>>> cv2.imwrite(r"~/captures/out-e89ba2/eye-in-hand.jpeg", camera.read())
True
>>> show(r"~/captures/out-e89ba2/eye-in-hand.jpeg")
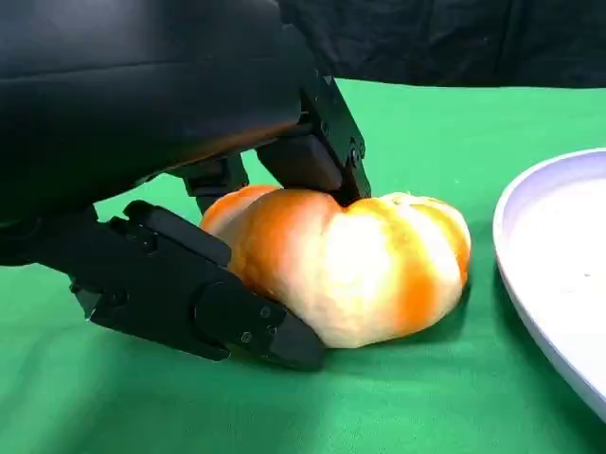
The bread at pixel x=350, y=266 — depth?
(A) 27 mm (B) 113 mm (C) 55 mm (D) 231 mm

(B) 113 mm

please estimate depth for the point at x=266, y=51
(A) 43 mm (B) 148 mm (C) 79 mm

(C) 79 mm

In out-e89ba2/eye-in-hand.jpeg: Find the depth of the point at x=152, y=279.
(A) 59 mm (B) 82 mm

(B) 82 mm

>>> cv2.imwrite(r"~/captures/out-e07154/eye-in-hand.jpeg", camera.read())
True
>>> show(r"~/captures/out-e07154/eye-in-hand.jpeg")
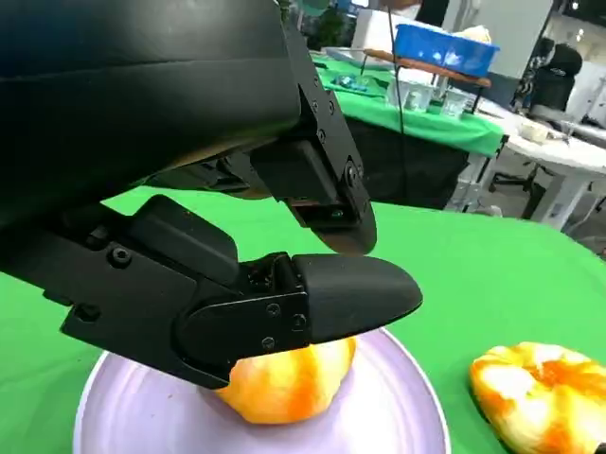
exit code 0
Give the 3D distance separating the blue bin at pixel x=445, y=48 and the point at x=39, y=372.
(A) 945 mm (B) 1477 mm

(A) 945 mm

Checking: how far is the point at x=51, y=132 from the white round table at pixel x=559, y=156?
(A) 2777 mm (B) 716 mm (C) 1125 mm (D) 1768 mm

(C) 1125 mm

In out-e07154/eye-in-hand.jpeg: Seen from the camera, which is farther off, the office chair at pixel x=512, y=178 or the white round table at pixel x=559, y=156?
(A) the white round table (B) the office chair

(B) the office chair

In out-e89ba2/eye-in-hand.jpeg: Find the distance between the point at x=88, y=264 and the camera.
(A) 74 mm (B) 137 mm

(A) 74 mm

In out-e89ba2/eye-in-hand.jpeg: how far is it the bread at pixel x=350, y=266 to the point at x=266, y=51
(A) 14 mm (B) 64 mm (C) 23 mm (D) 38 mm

(B) 64 mm

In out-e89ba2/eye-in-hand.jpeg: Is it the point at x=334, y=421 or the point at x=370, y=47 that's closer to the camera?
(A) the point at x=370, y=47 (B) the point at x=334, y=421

(B) the point at x=334, y=421

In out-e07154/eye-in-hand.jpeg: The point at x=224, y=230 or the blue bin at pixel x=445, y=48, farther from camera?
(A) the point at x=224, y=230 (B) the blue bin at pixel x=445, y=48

(B) the blue bin at pixel x=445, y=48

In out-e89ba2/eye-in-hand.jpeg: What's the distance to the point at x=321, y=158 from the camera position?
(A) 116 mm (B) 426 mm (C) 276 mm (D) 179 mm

(A) 116 mm

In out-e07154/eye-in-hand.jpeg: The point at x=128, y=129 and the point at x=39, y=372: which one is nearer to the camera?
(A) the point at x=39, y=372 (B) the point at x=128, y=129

(B) the point at x=128, y=129

